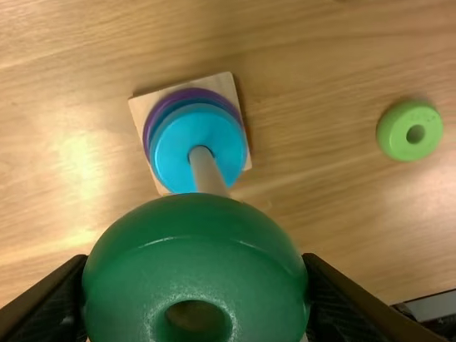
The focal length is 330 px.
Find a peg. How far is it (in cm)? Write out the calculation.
Position in the image: (208, 171)
Edge pixels: (195, 178), (218, 169)
Span in pixels = sqrt((218 - 195)**2 + (178 - 169)**2) = 25 px
True span ~ 1.3 cm
Depth = focal length * true span / span in pixels = 330 * 1.3 / 25 = 17.2 cm
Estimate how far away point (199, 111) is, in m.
0.202
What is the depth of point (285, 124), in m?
0.287
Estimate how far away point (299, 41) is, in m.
0.265
